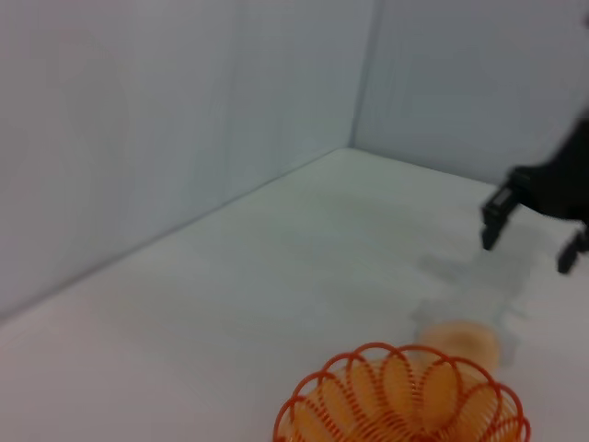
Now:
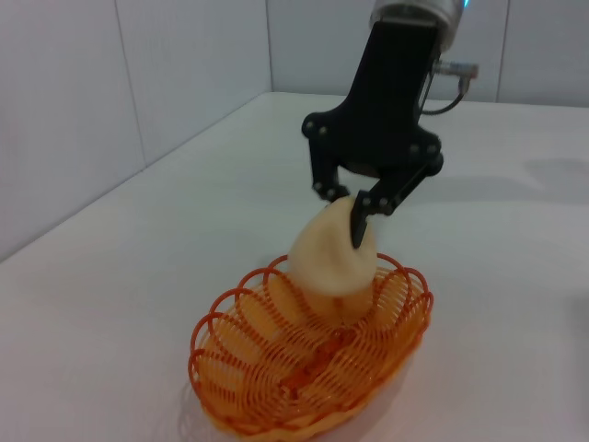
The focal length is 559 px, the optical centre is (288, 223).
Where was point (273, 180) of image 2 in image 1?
[348, 245]
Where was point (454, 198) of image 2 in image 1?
[536, 302]
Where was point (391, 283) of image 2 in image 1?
[479, 395]
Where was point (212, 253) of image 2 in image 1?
[284, 315]
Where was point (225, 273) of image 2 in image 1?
[296, 341]
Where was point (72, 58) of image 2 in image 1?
[182, 94]
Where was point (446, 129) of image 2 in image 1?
[527, 221]
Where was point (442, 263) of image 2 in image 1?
[524, 376]
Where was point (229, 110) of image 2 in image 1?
[307, 159]
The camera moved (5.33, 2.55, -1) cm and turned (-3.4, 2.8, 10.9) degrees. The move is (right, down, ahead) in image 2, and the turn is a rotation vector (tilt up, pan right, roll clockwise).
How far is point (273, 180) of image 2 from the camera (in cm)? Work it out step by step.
In image 1: (348, 245)
Lens distortion: small
With the camera's turn undone = (348, 245) rotated by (3.4, -2.8, -10.9) degrees = (321, 203)
Parallax in x = 321 - 273 = 48 px
Pixels from centre = 321 - 288 = 33 px
Depth = (focal length × move right - pixels from centre × move ahead) / parallax = (559 × 5.33 - 33 × (-1)) / 48 = (2979.47 - (-33)) / 48 = 3012.47 / 48 = 62.8 cm
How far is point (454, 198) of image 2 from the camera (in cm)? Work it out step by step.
In image 1: (536, 302)
Lens distortion: small
With the camera's turn undone = (536, 302) rotated by (3.4, -2.8, -10.9) degrees = (510, 223)
Parallax in x = 510 - 454 = 56 px
Pixels from centre = 510 - 288 = 222 px
Depth = (focal length × move right - pixels from centre × move ahead) / parallax = (559 × 5.33 - 222 × (-1)) / 56 = (2979.47 - (-222)) / 56 = 3201.47 / 56 = 57.2 cm
